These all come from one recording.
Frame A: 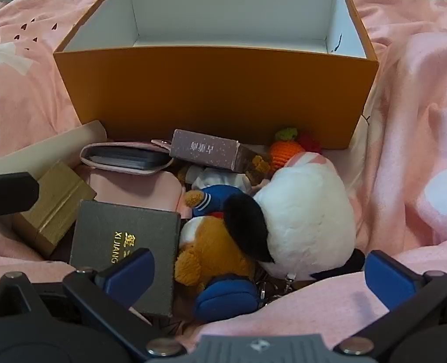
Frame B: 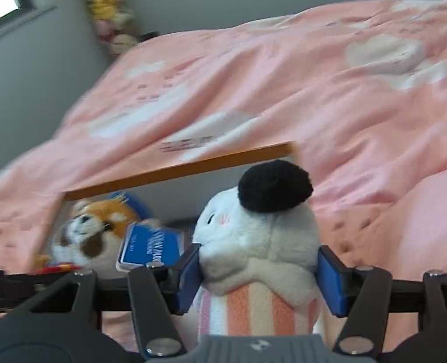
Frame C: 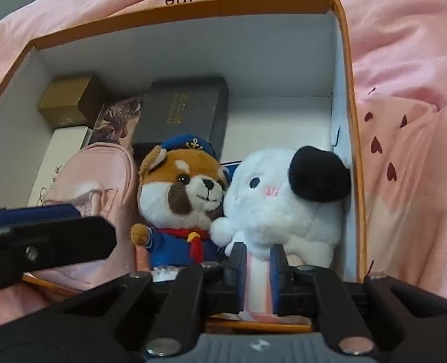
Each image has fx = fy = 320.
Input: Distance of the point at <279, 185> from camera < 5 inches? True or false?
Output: False
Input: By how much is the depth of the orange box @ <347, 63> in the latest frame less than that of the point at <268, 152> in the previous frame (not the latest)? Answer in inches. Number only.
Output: 6.4
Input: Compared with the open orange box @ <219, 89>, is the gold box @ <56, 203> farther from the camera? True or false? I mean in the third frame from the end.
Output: False
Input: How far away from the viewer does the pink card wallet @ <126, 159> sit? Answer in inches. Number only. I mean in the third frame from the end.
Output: 10.3
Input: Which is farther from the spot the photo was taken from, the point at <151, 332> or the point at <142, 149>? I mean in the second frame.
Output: point at <142, 149>
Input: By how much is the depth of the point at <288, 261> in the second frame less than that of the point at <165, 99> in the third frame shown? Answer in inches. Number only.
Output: 6.5
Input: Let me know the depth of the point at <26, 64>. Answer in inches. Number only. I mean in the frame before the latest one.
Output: 56.5
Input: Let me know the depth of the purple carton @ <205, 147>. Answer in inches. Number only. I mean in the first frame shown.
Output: 10.2
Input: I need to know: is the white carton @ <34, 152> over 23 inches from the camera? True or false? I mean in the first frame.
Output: False
